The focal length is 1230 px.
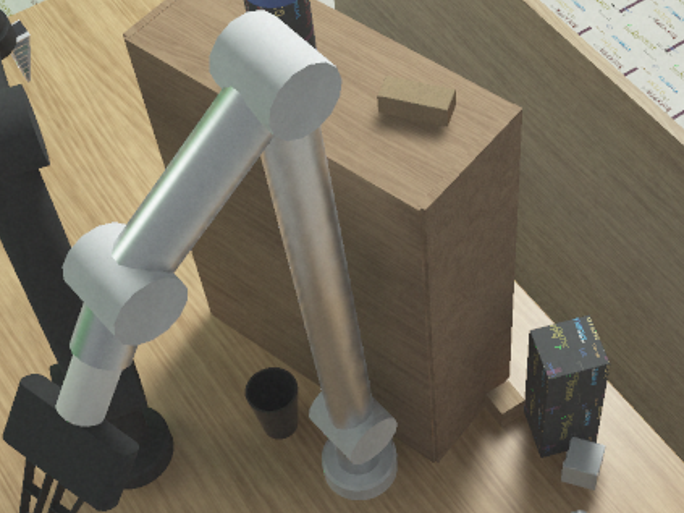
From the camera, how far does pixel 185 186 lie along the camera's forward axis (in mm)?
990

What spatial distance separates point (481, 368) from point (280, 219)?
18.92 inches

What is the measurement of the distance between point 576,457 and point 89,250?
0.711 meters

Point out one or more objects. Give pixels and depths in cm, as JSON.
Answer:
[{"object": "cup", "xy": [270, 397], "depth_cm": 158.5}, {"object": "block", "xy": [505, 403], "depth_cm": 154.4}, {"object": "box", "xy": [565, 384], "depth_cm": 139.5}]

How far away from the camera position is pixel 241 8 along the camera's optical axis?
1311mm

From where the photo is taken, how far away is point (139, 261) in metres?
1.013

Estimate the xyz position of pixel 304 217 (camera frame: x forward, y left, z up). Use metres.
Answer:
(1.084, 0.032, 0.034)

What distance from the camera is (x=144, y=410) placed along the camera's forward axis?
158.8 cm

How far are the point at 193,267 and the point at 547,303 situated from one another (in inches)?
32.40

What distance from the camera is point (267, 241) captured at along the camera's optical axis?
1413mm

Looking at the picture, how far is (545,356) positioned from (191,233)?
538 millimetres

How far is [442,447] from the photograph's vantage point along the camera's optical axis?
1525mm

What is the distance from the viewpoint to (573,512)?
1461mm

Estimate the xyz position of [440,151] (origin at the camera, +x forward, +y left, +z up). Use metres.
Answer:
(1.174, -0.094, 0.100)

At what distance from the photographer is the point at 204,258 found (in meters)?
1.578
